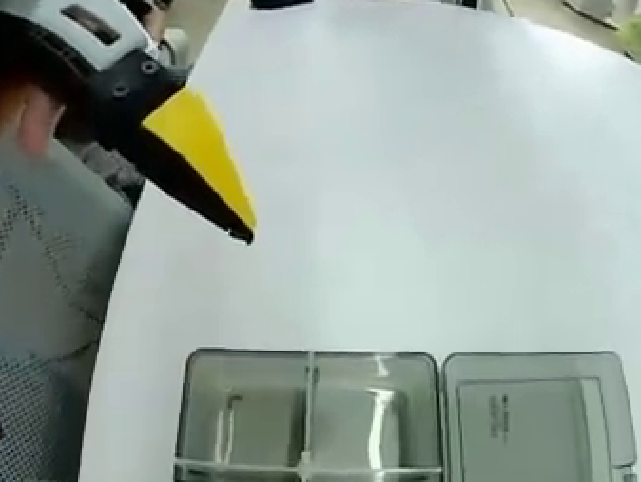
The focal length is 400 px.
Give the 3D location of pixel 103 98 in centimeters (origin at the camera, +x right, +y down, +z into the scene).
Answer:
(-6.1, -4.5, 10.0)

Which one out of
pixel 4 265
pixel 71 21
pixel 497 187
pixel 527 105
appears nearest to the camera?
pixel 71 21

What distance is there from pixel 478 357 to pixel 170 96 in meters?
0.17

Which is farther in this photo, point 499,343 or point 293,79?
point 293,79

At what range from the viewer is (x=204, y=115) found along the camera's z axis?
114 mm

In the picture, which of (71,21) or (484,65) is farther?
(484,65)

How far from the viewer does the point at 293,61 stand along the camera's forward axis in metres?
0.43

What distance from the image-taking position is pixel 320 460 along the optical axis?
0.605 feet

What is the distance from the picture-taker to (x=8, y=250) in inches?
8.03

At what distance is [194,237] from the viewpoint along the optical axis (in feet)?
0.90

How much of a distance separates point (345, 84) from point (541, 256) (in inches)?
9.79

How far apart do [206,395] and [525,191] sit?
0.29 m

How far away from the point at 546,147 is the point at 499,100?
0.262 ft

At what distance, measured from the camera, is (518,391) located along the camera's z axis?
7.00 inches

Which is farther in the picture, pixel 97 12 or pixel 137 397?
pixel 137 397

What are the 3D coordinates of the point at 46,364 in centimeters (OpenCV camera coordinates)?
(-18.5, 7.5, 21.5)

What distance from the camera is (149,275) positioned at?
10.04 inches

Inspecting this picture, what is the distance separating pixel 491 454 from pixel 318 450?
0.09 meters

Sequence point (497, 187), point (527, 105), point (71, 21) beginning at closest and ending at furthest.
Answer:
1. point (71, 21)
2. point (497, 187)
3. point (527, 105)

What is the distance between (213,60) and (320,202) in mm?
271

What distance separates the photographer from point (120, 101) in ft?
0.34

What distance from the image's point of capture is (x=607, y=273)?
26.4 centimetres

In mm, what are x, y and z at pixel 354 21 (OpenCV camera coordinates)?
(53, -312, 506)
